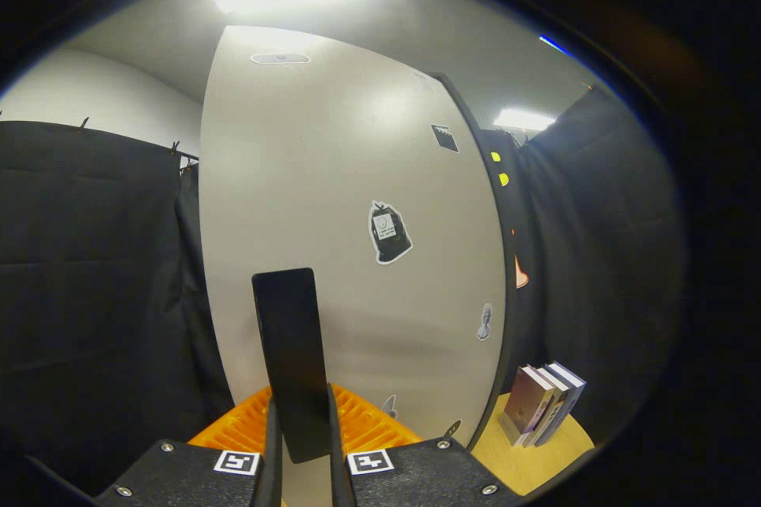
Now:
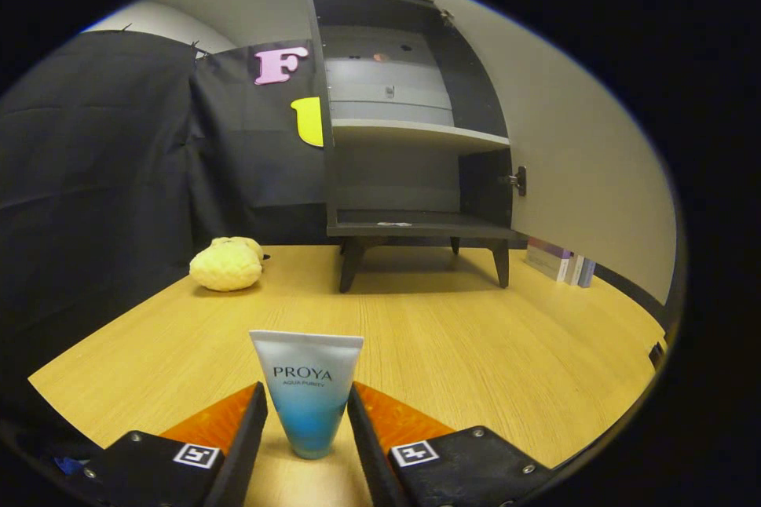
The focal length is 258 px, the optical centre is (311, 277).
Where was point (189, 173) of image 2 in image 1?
[189, 326]
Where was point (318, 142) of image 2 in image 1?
hidden
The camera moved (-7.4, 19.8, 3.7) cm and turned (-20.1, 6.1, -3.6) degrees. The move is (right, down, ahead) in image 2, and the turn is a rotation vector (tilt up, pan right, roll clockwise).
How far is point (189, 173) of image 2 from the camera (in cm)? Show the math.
In image 1: (189, 326)
Lens distortion: too large to triangulate
Estimated depth ≈ 50.5 cm
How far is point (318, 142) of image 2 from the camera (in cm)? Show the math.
In image 1: hidden, so can't triangulate
Estimated depth ≈ 44.2 cm
